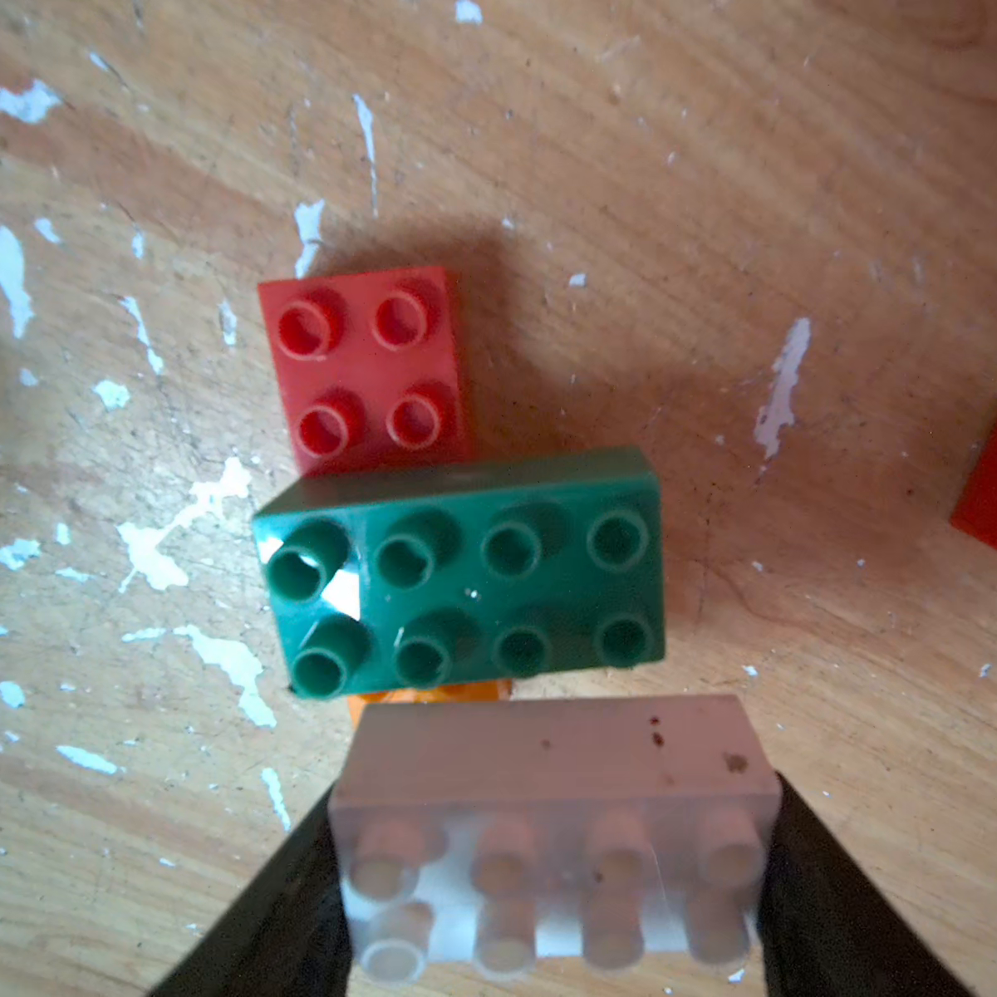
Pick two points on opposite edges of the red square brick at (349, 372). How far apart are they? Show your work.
Actual span: about 3.2 cm
Edge pixels: (277, 380), (460, 362)
Span in the image = sqrt((460 - 277)^2 + (380 - 362)^2) = 184 px
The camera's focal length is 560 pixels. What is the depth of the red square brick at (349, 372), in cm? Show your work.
Distance = focal length * actual span / span in the image = 560 * 3.2 / 184 = 9.7 cm
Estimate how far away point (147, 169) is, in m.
0.107
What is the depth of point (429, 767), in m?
0.083
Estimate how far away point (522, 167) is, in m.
0.109
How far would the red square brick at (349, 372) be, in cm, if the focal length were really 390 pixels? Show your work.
Distance = focal length * actual span / span in the image = 390 * 3.2 / 184 = 6.8 cm
